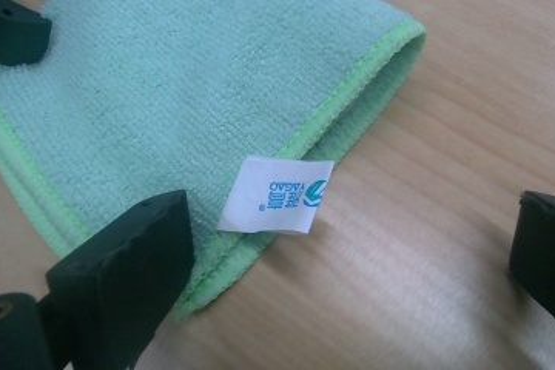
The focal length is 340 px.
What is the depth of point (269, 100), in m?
0.090
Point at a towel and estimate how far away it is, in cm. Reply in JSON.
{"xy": [176, 87], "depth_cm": 9.6}
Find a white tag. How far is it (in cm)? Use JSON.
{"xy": [279, 185], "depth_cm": 8.1}
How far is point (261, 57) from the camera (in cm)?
9.2
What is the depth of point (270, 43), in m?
0.092
